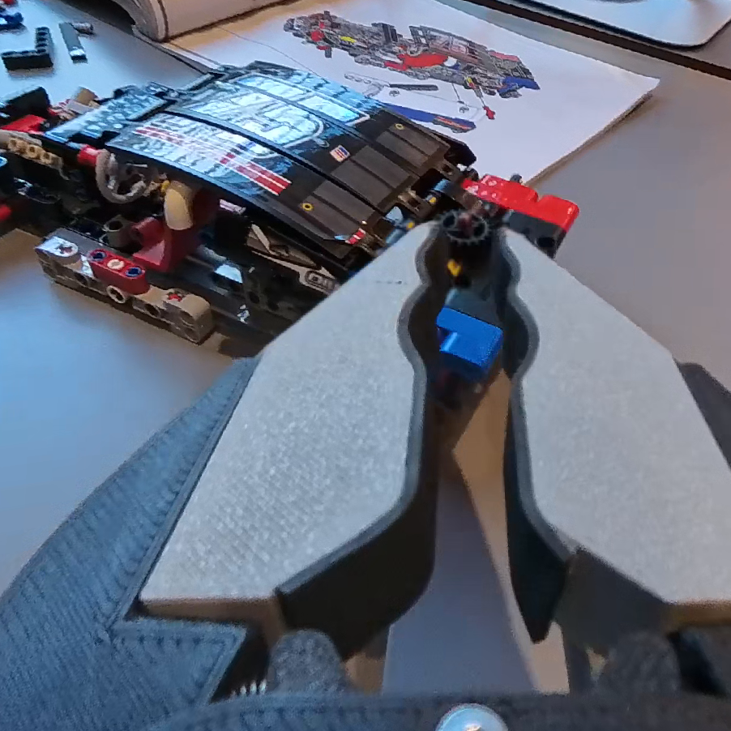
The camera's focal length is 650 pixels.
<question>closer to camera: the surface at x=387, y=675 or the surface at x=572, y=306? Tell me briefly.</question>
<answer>The surface at x=572, y=306 is closer.</answer>
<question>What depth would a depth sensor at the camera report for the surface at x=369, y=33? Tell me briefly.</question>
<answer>It's roughly 41.2 cm from the lens.</answer>
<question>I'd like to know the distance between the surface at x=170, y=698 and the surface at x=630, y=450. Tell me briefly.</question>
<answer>Approximately 5.4 cm.</answer>
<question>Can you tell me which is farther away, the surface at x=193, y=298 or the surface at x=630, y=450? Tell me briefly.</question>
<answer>The surface at x=193, y=298 is farther.</answer>
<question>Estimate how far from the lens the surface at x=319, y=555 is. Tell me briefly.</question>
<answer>The camera is 7.2 cm from the surface at x=319, y=555.</answer>
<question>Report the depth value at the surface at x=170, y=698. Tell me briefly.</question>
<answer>Its depth is about 6.3 cm.</answer>
